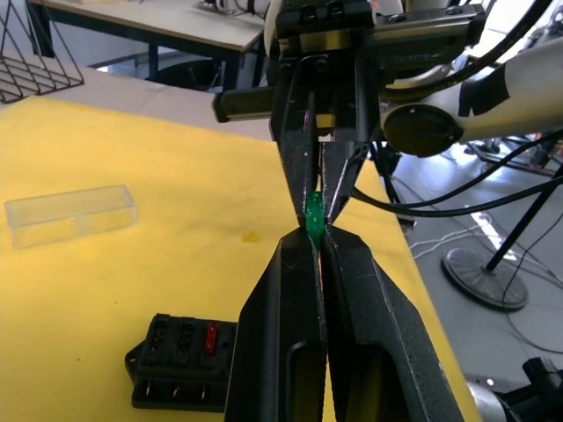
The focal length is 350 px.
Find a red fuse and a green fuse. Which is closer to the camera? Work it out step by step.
Red fuse: at (209, 346), depth ≈ 19.5 cm
Green fuse: at (313, 211), depth ≈ 9.7 cm
Comparison: 9.7 < 19.5
Closer: green fuse
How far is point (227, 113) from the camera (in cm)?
20.5
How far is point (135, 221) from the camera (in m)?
0.31
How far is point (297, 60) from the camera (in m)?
0.14
